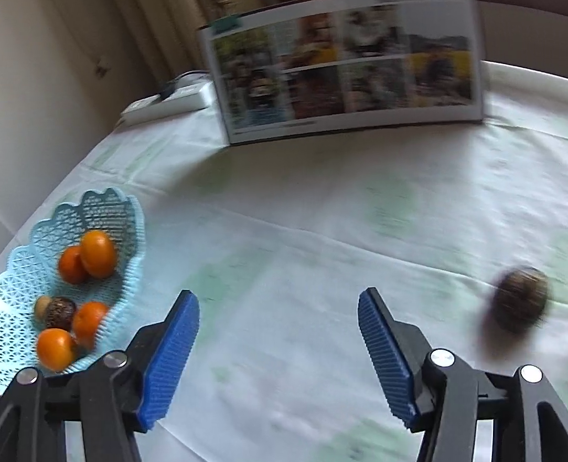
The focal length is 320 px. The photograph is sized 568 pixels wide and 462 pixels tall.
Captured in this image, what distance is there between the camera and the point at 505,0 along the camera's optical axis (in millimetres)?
391

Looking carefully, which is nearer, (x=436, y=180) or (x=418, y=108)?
(x=436, y=180)

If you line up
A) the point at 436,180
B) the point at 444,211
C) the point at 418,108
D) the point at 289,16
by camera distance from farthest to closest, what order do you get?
the point at 418,108, the point at 289,16, the point at 436,180, the point at 444,211

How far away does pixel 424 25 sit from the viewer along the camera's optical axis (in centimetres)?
24.0

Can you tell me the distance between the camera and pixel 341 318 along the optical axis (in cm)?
19.5

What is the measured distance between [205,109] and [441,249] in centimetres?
39.8

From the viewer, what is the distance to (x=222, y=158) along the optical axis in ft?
1.158

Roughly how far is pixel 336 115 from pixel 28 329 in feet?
1.282

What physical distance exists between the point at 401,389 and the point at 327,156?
25.7 centimetres

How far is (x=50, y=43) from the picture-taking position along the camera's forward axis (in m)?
0.551

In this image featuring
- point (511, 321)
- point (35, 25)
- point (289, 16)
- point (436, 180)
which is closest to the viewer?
point (511, 321)

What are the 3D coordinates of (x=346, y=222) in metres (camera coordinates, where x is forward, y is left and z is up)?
(0.244, -0.048, 0.006)

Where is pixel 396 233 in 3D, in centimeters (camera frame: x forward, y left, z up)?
(22.3, -8.2, -0.3)

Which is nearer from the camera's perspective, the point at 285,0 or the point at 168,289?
the point at 168,289

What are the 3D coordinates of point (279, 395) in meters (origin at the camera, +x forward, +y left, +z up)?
(0.172, 0.002, -0.097)

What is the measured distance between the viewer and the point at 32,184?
0.630 metres

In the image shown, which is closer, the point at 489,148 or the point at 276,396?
the point at 276,396

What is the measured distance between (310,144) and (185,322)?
259mm

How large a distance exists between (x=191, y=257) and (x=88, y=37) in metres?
0.785

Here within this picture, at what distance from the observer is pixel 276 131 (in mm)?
341

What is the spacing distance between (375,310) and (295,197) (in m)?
0.185

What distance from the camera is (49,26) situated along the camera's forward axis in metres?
0.528

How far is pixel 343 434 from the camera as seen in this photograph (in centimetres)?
14.7
